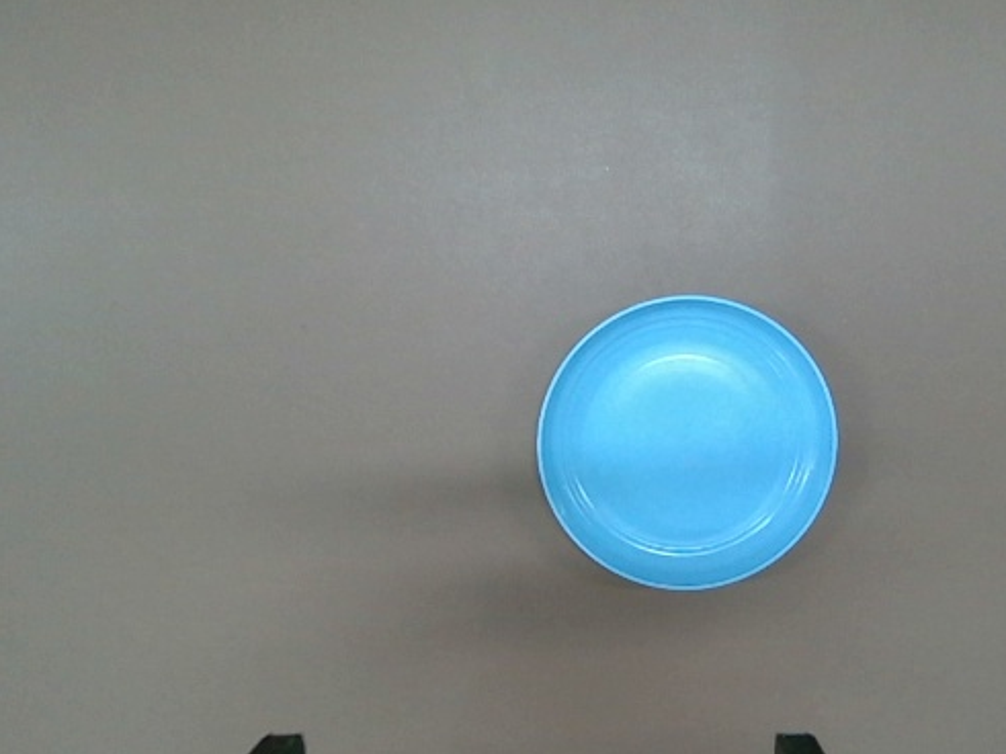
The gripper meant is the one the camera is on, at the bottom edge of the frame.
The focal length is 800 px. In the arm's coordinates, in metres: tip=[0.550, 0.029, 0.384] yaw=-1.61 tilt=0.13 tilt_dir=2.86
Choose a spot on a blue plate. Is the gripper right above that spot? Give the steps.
Blue plate: at (687, 443)
Going straight down, the gripper lands at: (594, 425)
Offset right in the picture ≈ 0.063 m
Offset up in the picture ≈ -0.014 m
Picture right, in the arm's axes = (cos(yaw), sin(yaw)) = (cos(-1.61), sin(-1.61)) = (-0.039, -0.999)
Picture up, in the arm's axes = (-sin(yaw), cos(yaw)) = (0.999, -0.039)
Move = offset right × picture right + offset up × picture up = 0.063 × (-0.039, -0.999) + (-0.014) × (0.999, -0.039) = (-0.016, -0.062) m
Target = tip + move = (0.550, 0.029) + (-0.016, -0.062) = (0.534, -0.033) m
Distance to move = √((-0.016)² + (-0.062)²) = 0.064 m
Lined up (within 0.02 m)? 0.064 ≥ 0.02, so no
